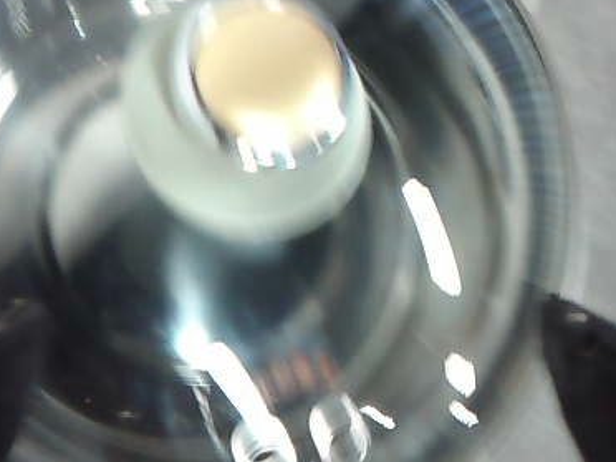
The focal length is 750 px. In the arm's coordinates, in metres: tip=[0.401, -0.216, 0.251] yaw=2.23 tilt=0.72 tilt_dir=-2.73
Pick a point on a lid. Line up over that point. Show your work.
Lid: pixel (168, 75)
Going straight down, the gripper lands at: (189, 394)
Gap right in the picture ≈ -0.023 m
Gap up in the picture ≈ 0.066 m
Picture right, in the arm's axes = (cos(yaw), sin(yaw)) = (cos(2.23), sin(2.23)) = (-0.612, 0.790)
Picture up, in the arm's axes = (-sin(yaw), cos(yaw)) = (-0.790, -0.612)
Move = gap right · picture right + gap up · picture up = -0.023 · (-0.612, 0.790) + 0.066 · (-0.790, -0.612) = (-0.038, -0.059) m
New position = tip + move = (0.401, -0.216) + (-0.038, -0.059) = (0.363, -0.275) m
Length of the move = √((-0.038)² + (-0.059)²) = 0.070 m
Lined up before moving (within 0.02 m)? 0.070 ≥ 0.02, so no
